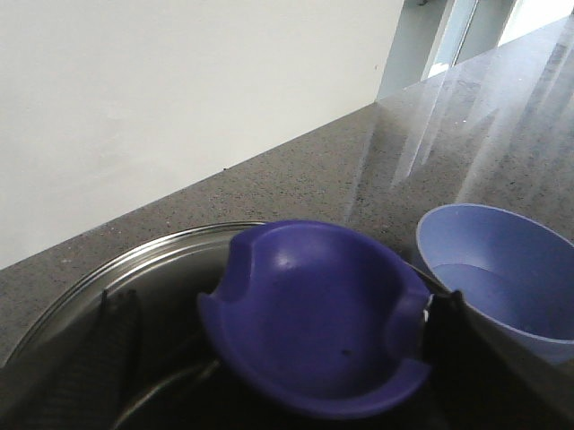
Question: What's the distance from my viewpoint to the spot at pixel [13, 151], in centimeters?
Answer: ~30.6 cm

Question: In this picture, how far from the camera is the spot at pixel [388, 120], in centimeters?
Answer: ~67.5 cm

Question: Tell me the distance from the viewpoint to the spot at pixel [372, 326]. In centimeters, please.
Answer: ~12.2 cm

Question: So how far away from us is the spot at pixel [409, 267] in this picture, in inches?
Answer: ~5.2 in

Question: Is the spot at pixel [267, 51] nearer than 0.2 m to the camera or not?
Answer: no

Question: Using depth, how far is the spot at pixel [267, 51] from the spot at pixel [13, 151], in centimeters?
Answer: ~26.1 cm

